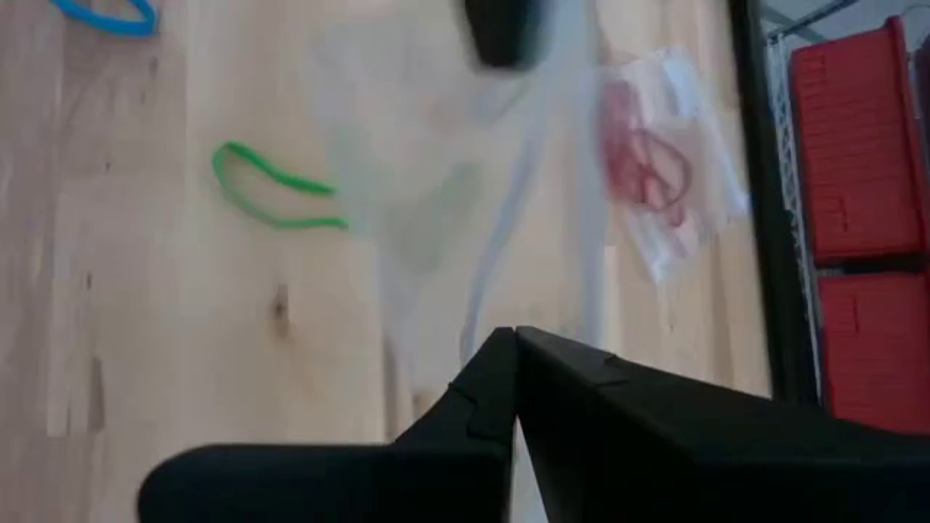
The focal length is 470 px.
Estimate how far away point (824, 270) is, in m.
1.143
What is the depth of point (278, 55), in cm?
23.4
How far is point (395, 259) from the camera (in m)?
0.253
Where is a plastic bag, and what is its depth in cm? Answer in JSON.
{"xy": [673, 180], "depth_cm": 37.9}
